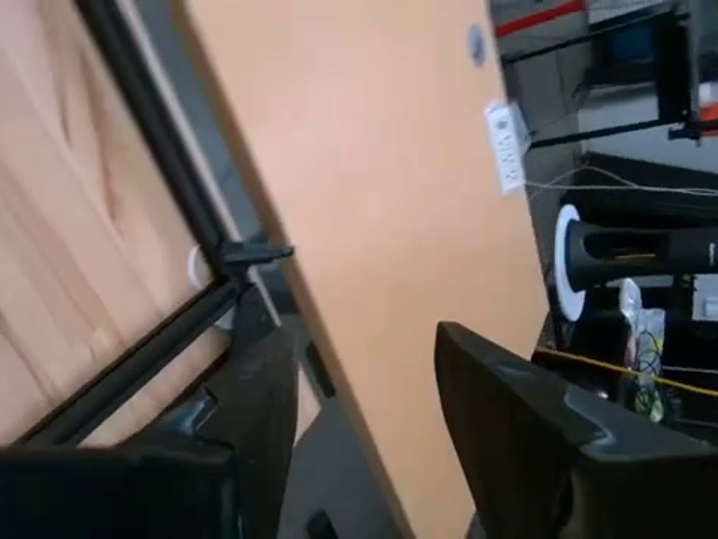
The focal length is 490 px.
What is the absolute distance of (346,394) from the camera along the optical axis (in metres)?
0.563

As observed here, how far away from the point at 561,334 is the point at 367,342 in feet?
4.731

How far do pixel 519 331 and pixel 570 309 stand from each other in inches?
27.25

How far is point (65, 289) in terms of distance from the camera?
0.291 m

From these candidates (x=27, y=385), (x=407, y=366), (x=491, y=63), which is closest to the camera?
(x=27, y=385)

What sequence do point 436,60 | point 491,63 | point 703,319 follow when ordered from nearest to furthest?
point 436,60
point 491,63
point 703,319

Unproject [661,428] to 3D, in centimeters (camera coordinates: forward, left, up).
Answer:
(6.4, -3.8, -2.0)

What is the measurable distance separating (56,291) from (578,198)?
11.975 feet

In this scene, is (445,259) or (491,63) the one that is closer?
(445,259)

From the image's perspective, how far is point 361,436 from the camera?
0.595m

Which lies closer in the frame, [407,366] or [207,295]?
[207,295]

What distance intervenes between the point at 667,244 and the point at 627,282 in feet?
1.157

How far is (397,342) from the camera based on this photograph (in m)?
0.643

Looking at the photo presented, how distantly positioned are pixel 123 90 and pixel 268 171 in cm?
15.4

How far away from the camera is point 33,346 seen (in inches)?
10.82

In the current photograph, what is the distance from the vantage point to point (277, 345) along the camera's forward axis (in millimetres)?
90

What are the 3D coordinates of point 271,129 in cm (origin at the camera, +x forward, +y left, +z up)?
(45.7, 8.5, 13.4)

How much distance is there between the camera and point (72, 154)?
29.7 centimetres

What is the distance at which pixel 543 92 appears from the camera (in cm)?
325.7

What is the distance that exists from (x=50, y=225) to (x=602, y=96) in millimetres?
4329

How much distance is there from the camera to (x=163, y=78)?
34.8 cm

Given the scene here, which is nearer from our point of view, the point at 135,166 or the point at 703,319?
the point at 135,166

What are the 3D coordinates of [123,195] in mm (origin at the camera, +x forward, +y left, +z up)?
(326, 166, 52)
